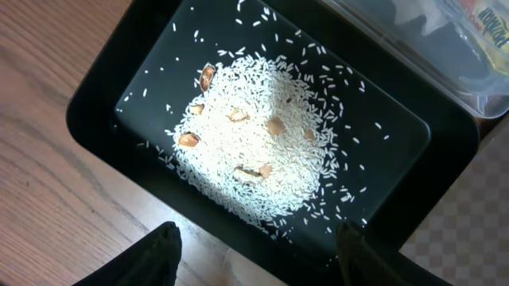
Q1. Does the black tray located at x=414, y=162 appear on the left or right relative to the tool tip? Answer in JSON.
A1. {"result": "right"}

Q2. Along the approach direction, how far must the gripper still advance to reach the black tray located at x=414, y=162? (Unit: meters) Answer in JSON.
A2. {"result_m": 0.131}

